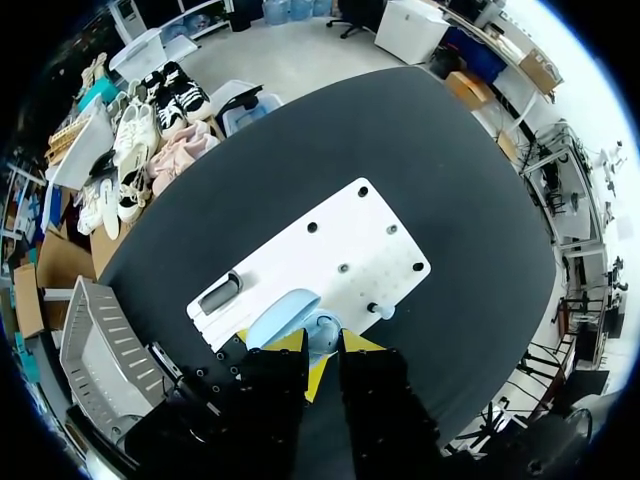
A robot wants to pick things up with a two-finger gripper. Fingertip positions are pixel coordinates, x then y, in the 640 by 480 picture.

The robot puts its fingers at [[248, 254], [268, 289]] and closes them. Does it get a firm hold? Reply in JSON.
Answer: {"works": false, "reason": "misses"}

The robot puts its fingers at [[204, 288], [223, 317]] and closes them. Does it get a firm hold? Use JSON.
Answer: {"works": true}

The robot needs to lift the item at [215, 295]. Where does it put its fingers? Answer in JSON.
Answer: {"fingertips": [[216, 278], [236, 307]]}

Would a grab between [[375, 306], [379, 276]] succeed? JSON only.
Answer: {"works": false, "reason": "finger_hits_object"}

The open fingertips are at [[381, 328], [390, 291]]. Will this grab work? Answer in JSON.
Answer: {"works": true}

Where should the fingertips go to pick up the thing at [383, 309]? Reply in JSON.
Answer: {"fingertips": [[375, 324], [380, 294]]}

